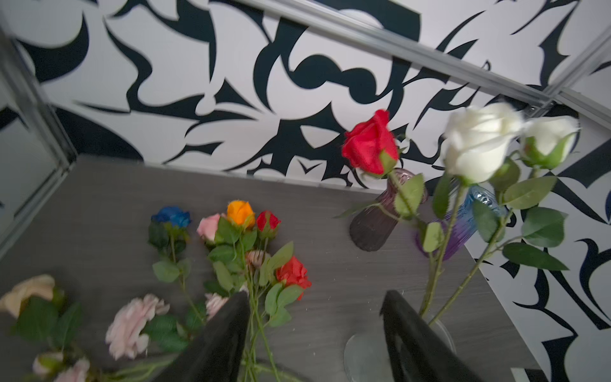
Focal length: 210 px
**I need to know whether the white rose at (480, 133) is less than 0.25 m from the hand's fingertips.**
Yes

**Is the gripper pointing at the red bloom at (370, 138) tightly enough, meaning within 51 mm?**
No

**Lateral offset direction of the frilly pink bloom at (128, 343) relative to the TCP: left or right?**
Left

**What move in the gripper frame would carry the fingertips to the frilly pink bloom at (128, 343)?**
Left: 10.3 in, down: 9.4 in and forward: 4.6 in

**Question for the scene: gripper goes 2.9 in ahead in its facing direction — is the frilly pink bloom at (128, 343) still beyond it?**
Yes

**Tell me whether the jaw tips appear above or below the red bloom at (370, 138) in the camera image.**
Below

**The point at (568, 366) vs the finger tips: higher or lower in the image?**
Lower

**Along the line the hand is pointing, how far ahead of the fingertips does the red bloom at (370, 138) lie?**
Around 5.6 in

